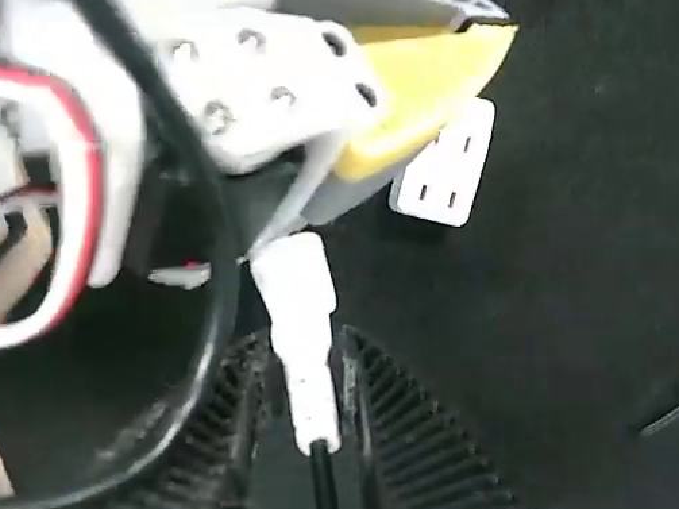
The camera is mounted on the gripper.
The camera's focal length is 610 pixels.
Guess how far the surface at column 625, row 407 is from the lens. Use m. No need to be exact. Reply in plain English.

It's about 0.28 metres away.

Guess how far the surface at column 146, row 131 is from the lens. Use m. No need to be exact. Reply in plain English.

It's about 0.09 metres away.

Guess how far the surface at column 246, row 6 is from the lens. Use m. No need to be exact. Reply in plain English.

It's about 0.10 metres away.

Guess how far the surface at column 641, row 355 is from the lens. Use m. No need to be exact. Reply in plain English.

It's about 0.28 metres away.

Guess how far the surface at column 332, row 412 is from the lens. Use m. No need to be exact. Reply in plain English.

It's about 0.13 metres away.

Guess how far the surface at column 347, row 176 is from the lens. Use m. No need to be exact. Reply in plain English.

It's about 0.11 metres away.

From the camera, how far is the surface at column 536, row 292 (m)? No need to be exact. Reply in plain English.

About 0.27 metres from the camera.

